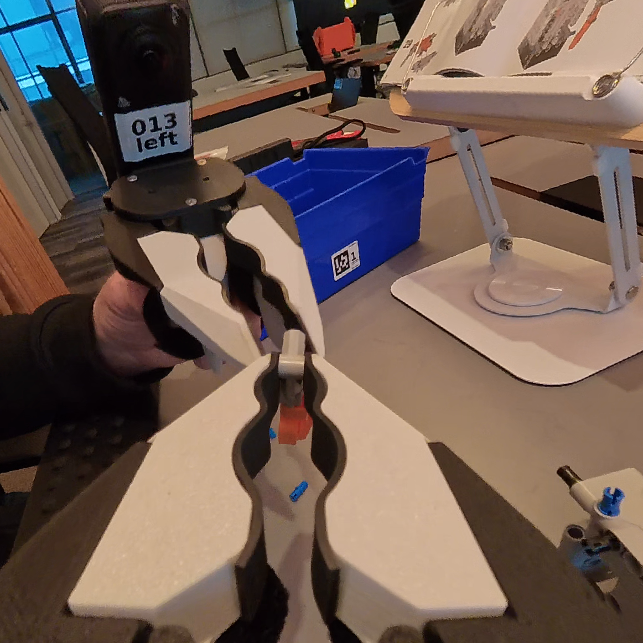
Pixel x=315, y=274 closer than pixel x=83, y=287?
yes
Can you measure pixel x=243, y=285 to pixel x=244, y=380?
Close to 0.139 m.
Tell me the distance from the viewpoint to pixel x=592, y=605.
It's roughly 0.061 m from the lens.
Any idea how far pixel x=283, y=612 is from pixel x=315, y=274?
I get 0.335 m.
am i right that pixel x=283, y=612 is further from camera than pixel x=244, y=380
yes
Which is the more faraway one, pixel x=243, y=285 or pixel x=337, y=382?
Pixel x=243, y=285 is the farther one.
